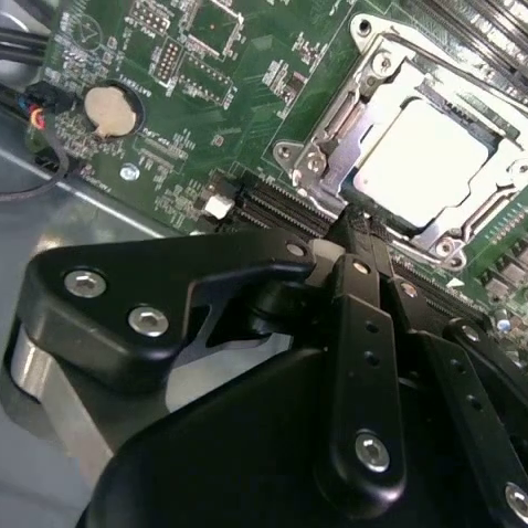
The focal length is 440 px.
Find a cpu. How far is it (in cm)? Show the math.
Pixel: (423, 164)
Edge pixels: (387, 209), (457, 123)
Size in pixels = √((457 - 387)² + (209 - 123)²) = 111 px
Actual size ≈ 4.3 cm
Distance from the camera = focal length × actual size / size in pixels = 440 × 4.3 / 111 = 17.0 cm
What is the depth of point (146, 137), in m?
0.182
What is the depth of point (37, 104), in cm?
16.1
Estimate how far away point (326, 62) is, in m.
0.161
